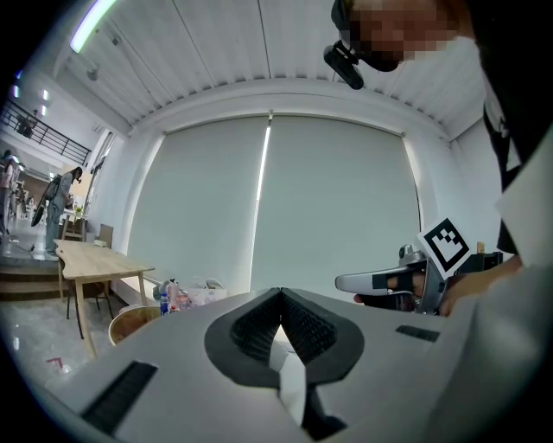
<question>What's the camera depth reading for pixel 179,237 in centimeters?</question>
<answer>Estimated at 116.0 centimeters.</answer>
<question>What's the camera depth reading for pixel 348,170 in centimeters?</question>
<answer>Estimated at 111.0 centimeters.</answer>
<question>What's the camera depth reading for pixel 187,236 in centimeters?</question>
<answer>Estimated at 115.5 centimeters.</answer>
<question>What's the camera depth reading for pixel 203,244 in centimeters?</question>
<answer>Estimated at 113.4 centimeters.</answer>
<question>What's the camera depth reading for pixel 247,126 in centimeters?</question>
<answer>Estimated at 129.6 centimeters.</answer>
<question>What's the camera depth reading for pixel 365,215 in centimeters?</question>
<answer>Estimated at 103.6 centimeters.</answer>
